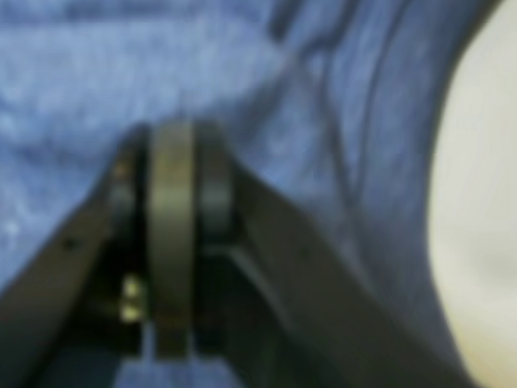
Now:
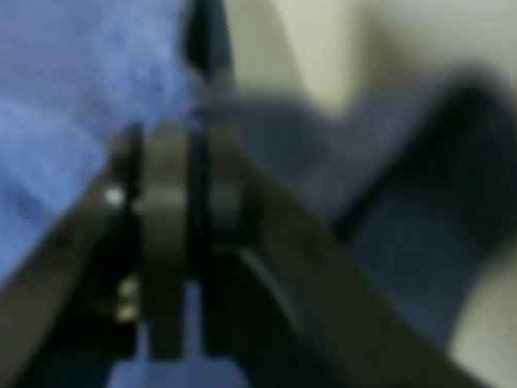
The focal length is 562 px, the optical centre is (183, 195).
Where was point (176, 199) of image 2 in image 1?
moved
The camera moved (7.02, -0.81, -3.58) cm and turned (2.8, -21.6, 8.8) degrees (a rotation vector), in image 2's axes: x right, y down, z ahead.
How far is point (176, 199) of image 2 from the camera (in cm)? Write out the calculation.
Match in image 1: it moved, so can't triangulate
Depth ≈ 8.9 cm
